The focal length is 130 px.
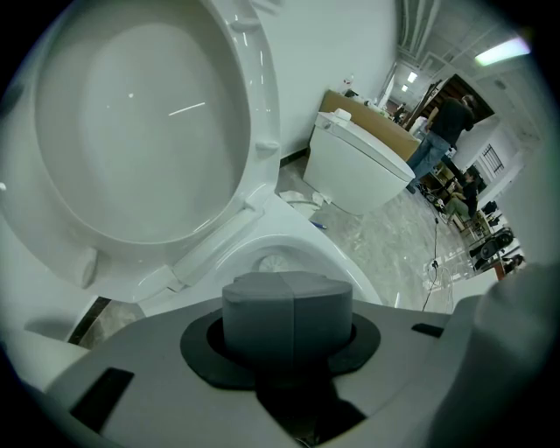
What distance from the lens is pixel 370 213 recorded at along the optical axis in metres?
0.983

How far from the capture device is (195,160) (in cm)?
16.7

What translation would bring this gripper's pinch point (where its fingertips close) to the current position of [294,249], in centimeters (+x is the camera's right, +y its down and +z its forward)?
(3.1, 0.4, 21.1)

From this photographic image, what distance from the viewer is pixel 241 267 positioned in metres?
0.338

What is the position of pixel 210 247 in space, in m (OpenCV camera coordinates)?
(-0.112, 0.034, 0.202)

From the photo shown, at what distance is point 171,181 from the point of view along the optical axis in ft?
0.504

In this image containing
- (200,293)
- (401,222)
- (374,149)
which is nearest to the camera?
(200,293)

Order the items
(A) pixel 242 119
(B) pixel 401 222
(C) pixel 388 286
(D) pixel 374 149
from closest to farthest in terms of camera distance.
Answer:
(A) pixel 242 119 < (D) pixel 374 149 < (C) pixel 388 286 < (B) pixel 401 222

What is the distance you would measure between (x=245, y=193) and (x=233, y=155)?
0.074 m

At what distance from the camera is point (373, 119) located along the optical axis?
693 millimetres

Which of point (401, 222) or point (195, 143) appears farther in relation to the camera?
point (401, 222)

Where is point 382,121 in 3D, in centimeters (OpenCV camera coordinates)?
(76.0, -77.1, 66.0)

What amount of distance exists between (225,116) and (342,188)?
2.794ft

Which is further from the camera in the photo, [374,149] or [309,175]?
[309,175]

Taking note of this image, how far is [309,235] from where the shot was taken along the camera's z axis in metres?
0.293

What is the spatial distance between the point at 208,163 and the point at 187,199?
6.6 cm

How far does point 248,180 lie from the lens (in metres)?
0.215

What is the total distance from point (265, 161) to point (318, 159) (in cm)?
73.6

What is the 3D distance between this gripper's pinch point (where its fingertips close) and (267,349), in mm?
57

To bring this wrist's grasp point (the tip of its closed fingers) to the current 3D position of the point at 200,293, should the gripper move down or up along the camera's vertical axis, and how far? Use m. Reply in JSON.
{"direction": "down", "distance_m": 0.061}

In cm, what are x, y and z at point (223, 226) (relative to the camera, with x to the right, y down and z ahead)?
(-9.7, -0.1, 22.3)

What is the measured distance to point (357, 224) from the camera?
886mm

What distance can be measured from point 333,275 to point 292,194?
0.698 metres

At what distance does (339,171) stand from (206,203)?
814mm

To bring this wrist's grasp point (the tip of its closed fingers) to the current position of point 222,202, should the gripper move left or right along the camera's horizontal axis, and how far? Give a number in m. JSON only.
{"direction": "left", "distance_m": 0.093}

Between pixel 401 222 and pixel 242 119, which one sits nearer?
pixel 242 119

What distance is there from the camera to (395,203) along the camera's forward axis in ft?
3.898
